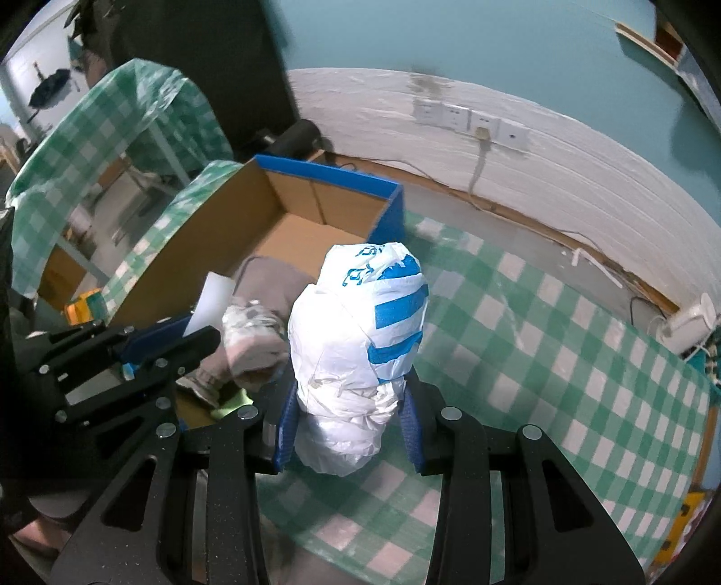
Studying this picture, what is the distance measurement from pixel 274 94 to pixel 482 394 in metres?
1.069

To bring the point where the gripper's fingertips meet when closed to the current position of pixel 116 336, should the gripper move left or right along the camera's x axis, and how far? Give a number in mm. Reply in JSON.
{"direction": "left", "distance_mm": 138}

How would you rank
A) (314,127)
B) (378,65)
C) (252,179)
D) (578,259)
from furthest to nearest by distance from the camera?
(314,127) → (578,259) → (378,65) → (252,179)

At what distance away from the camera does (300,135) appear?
0.872m

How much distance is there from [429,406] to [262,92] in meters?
1.049

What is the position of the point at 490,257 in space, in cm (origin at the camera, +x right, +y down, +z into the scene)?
(17.2, -4.2, 30.4)

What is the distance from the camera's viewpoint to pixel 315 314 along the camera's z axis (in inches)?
3.48

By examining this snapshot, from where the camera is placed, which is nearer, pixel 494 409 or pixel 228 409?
pixel 494 409

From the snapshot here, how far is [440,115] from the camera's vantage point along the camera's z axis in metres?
0.658

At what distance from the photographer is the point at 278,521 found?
0.203 metres

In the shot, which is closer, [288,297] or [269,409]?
[269,409]

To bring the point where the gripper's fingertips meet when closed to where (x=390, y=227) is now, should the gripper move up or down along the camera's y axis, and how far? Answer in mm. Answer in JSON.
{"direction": "up", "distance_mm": 100}

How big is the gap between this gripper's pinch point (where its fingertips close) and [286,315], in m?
0.185

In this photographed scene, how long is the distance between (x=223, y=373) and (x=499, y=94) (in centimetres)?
81.2

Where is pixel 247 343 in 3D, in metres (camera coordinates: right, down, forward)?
(-0.081, 0.041, 0.210)

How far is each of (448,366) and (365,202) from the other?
200 millimetres

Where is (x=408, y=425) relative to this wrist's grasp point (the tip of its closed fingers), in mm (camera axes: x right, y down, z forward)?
(19, 8, -47)

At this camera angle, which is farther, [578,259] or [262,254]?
[578,259]

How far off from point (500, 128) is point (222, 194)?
70.5cm

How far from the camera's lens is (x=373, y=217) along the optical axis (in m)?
0.320

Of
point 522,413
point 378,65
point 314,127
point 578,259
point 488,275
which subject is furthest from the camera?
point 314,127

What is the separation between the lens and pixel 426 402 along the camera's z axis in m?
0.084

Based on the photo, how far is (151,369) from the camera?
108 millimetres

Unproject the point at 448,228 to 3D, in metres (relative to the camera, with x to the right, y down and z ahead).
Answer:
(0.129, -0.082, 0.338)

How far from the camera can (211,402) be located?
246 millimetres

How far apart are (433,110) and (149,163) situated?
85.5 cm

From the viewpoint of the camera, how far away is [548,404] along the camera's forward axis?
230 millimetres
